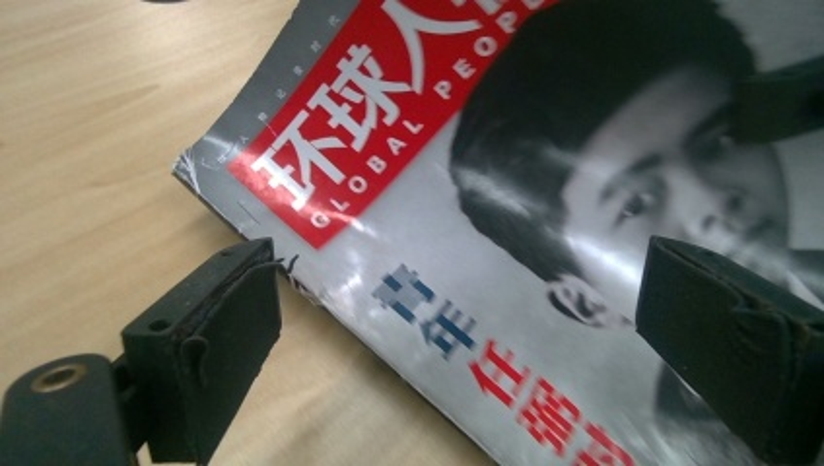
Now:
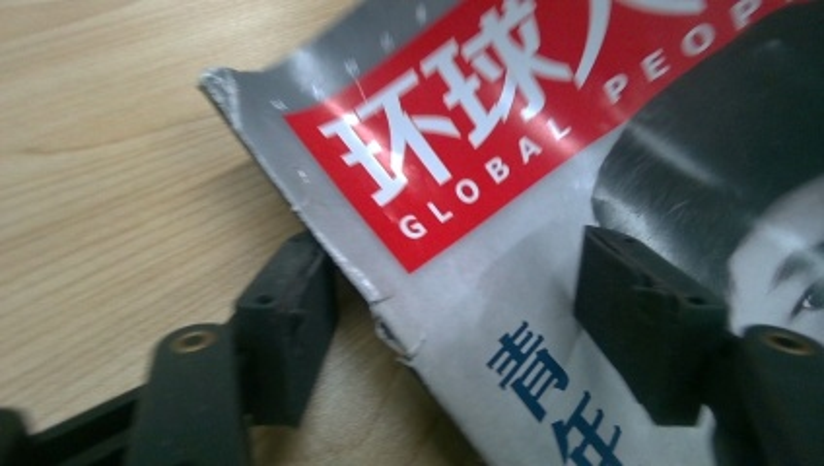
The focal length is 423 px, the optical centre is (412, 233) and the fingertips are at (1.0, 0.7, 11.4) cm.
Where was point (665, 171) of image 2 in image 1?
[498, 139]
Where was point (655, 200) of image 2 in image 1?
[496, 161]
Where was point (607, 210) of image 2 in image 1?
[461, 176]
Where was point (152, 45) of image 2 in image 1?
[163, 115]
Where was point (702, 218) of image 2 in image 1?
[534, 166]
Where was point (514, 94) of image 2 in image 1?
[376, 109]
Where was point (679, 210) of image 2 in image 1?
[516, 164]
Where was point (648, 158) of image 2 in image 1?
[482, 132]
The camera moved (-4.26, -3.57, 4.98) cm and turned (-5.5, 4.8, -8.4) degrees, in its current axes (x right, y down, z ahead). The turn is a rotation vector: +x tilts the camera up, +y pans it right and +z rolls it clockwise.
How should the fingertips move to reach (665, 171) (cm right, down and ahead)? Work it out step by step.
Same point in image 1: (498, 139)
Lens distortion: small
Corrected for the turn = (498, 139) rotated by (5.5, -4.8, 8.4) degrees = (479, 108)
Disparity in x = 479 - 665 = -186 px
Pixels from centre = 479 - 412 = 67 px
Depth = (focal length * move right - pixels from centre * move ahead) / disparity = (423 * (-4.26) - 67 * 4.98) / (-186) = (-1801.98 - 333.66) / (-186) = -2135.64 / (-186) = 11.5 cm
Right of the camera = (x - centre x) * depth / focal length = (665 - 412) * 11.5 / 423 = 6.9 cm
Down from the camera = (y - centre y) * depth / focal length = (171 - 233) * 11.5 / 423 = -1.7 cm
Offset = (right, down, depth) - fingertips = (6.9, -1.7, 11.5) - (1.0, 0.7, 11.4) = (5.9, -2.4, 0.1) cm
Between the fingers? no
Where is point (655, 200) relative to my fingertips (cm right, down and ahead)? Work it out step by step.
Same point in image 1: (496, 161)
Lens distortion: small
Corrected for the turn = (496, 161) rotated by (5.5, -4.8, 8.4) degrees = (474, 131)
Disparity in x = 474 - 655 = -181 px
Pixels from centre = 474 - 412 = 62 px
Depth = (focal length * move right - pixels from centre * move ahead) / disparity = (423 * (-4.26) - 62 * 4.98) / (-181) = (-1801.98 - 308.76) / (-181) = -2110.74 / (-181) = 11.7 cm
Right of the camera = (x - centre x) * depth / focal length = (655 - 412) * 11.7 / 423 = 6.7 cm
Down from the camera = (y - centre y) * depth / focal length = (200 - 233) * 11.7 / 423 = -0.9 cm
Offset = (right, down, depth) - fingertips = (6.7, -0.9, 11.7) - (1.0, 0.7, 11.4) = (5.7, -1.6, 0.3) cm
Between the fingers? no
